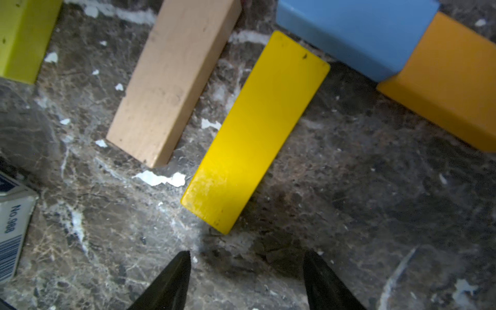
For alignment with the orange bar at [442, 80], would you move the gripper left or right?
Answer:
right
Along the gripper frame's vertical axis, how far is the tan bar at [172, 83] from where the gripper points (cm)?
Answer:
up 8.1 cm
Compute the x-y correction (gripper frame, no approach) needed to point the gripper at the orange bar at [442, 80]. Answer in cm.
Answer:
right 8.2 cm / up 8.3 cm
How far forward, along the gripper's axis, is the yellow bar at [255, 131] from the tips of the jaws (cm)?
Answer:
around 1.7 cm
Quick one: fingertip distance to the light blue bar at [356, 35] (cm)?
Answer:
around 11.2 cm
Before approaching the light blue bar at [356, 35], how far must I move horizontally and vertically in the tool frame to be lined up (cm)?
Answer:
right 4.7 cm / up 9.9 cm
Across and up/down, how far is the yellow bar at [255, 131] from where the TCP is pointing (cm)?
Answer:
right 0.4 cm / up 6.2 cm
